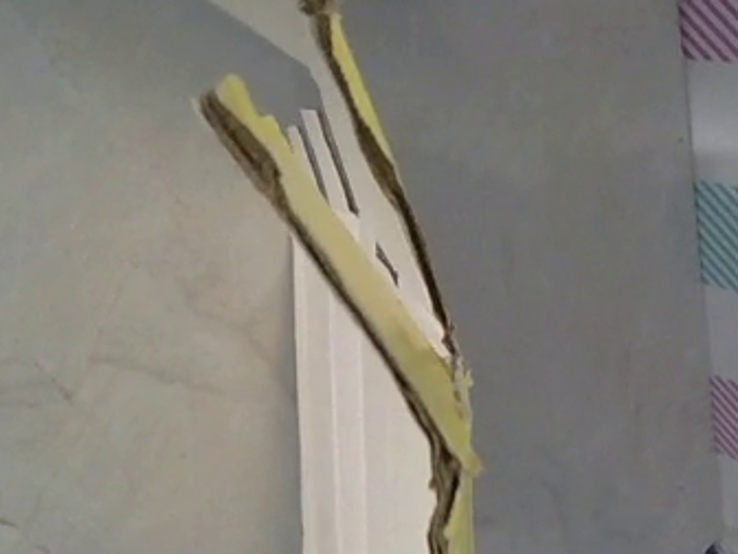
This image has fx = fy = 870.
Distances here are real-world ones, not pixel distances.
Can you estimate how far pixel (435, 53) is from pixel (323, 508)? 0.236 m.
Based on this photo, what's the distance between pixel (596, 135) and pixel (688, 506)? 0.372 m.
Distance of pixel (9, 449) from the lens? 0.343 m.
distance from camera to pixel (688, 506)? 0.711 m.
How far does pixel (345, 458) lie from the point of view of this shot? 0.434 m.
i need the depth for pixel (596, 135) 0.512 m.
